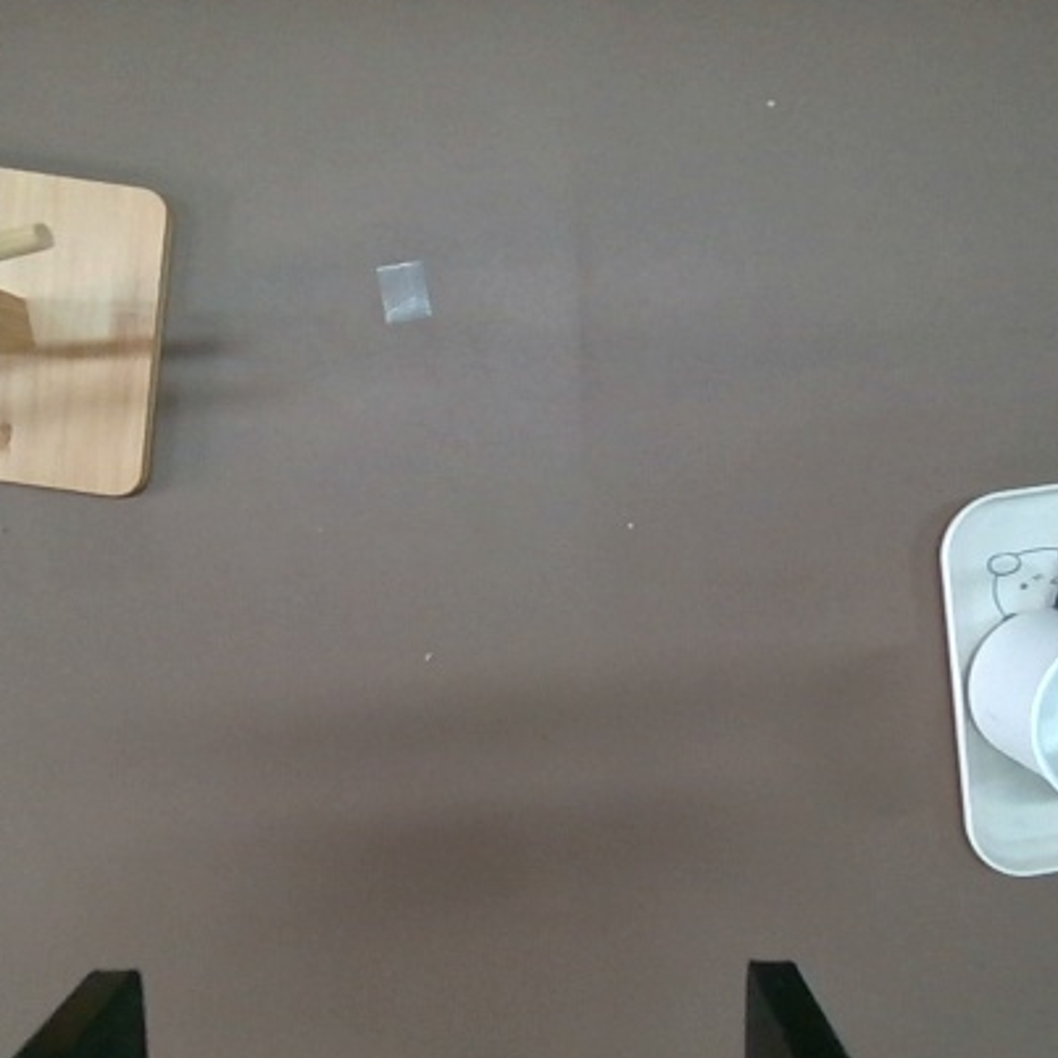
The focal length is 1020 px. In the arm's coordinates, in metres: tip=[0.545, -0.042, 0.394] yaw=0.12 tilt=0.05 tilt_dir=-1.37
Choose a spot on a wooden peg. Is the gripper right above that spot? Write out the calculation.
Wooden peg: at (14, 243)
Where the gripper would land: (495, 615)
Error right in the image ≈ -0.175 m
Error up in the image ≈ 0.170 m
Image right, in the arm's axes = (cos(yaw), sin(yaw)) = (cos(0.12), sin(0.12)) = (0.993, 0.120)
Image up, in the arm's axes = (-sin(yaw), cos(yaw)) = (-0.120, 0.993)
Move = error right × image right + error up × image up = -0.175 × (0.993, 0.120) + 0.170 × (-0.120, 0.993) = (-0.194, 0.148) m
Target = tip + move = (0.545, -0.042) + (-0.194, 0.148) = (0.351, 0.106) m
Distance to move = √((-0.194)² + 0.148²) = 0.244 m
Lined up (within 0.02 m)? 0.244 ≥ 0.02, so no
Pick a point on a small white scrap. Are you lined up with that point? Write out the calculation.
Small white scrap: at (406, 296)
Where the gripper would land: (495, 615)
Error right in the image ≈ -0.044 m
Error up in the image ≈ 0.173 m
Image right, in the arm's axes = (cos(yaw), sin(yaw)) = (cos(0.12), sin(0.12)) = (0.993, 0.120)
Image up, in the arm's axes = (-sin(yaw), cos(yaw)) = (-0.120, 0.993)
Move = error right × image right + error up × image up = -0.044 × (0.993, 0.120) + 0.173 × (-0.120, 0.993) = (-0.064, 0.167) m
Target = tip + move = (0.545, -0.042) + (-0.064, 0.167) = (0.481, 0.125) m
Distance to move = √((-0.064)² + 0.167²) = 0.179 m
Lined up (within 0.02 m)? 0.179 ≥ 0.02, so no
